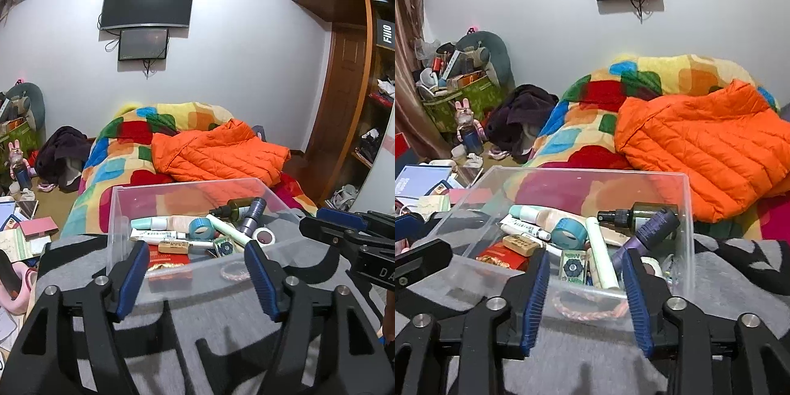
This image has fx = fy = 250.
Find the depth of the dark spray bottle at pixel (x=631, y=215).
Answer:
Roughly 28.2 cm
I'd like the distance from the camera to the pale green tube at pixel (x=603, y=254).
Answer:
Roughly 24.1 cm
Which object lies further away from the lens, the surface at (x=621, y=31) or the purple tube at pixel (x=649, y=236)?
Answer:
The surface at (x=621, y=31)
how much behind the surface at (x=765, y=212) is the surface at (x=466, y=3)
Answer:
Roughly 92.0 cm
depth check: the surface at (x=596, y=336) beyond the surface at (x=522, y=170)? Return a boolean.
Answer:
False
